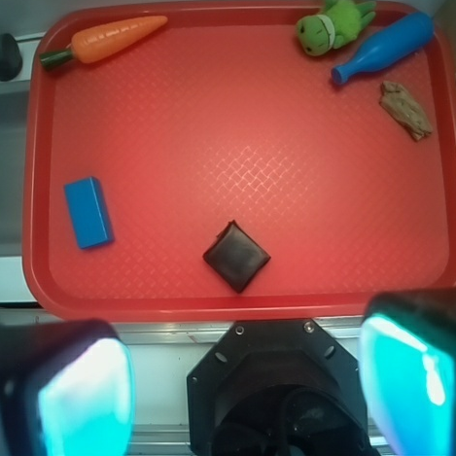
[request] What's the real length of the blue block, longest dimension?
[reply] 6.2 cm
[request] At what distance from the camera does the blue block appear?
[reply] 28.4 cm
